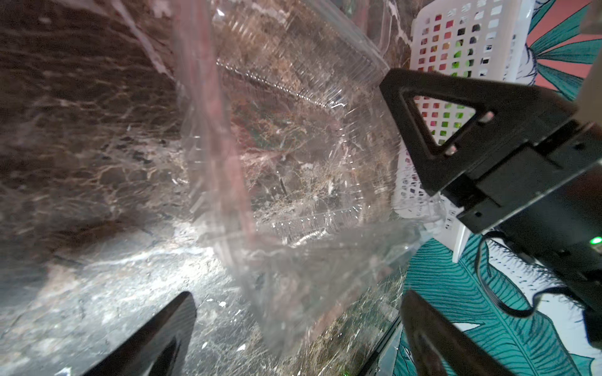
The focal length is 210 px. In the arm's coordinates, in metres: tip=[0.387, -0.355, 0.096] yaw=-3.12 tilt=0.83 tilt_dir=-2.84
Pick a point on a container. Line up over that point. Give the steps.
Container: at (293, 163)
Where the gripper would land: (217, 240)
Gap right in the picture ≈ 0.071 m
Gap up in the picture ≈ 0.041 m
Picture right, in the arm's axes = (cos(yaw), sin(yaw)) = (cos(-3.12), sin(-3.12)) = (-1.000, -0.022)
Picture up, in the arm's axes = (-sin(yaw), cos(yaw)) = (0.022, -1.000)
Move = gap right × picture right + gap up × picture up = 0.071 × (-1.000, -0.022) + 0.041 × (0.022, -1.000) = (-0.070, -0.043) m
Goal = tip + move = (0.387, -0.355) + (-0.070, -0.043) = (0.317, -0.398) m
Distance to move = √((-0.070)² + (-0.043)²) = 0.082 m
Lined up before moving (within 0.02 m)? 0.082 ≥ 0.02, so no
